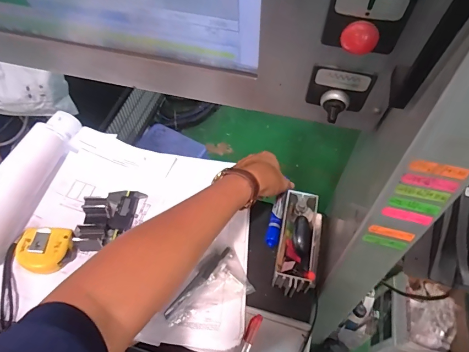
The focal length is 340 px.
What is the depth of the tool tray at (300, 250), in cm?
53.3
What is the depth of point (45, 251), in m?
0.478
